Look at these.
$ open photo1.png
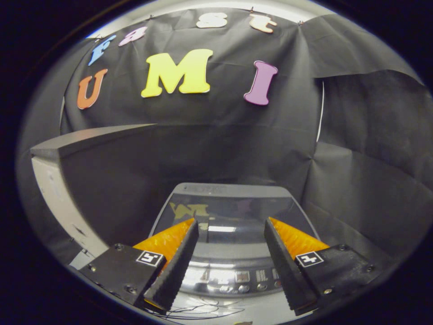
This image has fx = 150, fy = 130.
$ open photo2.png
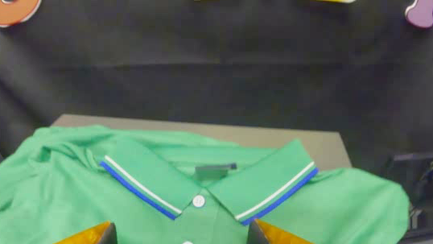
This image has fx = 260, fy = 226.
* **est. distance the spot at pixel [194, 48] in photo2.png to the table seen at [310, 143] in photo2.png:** 15.0 in
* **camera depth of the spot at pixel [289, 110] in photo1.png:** 24.5 in
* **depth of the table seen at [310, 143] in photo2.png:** 10.7 in
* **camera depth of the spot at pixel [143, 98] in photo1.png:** 23.9 in
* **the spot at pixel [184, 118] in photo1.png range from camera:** 26.2 in
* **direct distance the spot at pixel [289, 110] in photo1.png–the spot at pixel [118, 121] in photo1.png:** 36.4 in
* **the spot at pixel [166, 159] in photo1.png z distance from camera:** 28.7 in
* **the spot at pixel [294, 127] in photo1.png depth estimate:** 25.4 in
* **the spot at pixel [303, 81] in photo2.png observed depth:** 23.7 in
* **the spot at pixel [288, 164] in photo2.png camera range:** 7.7 in
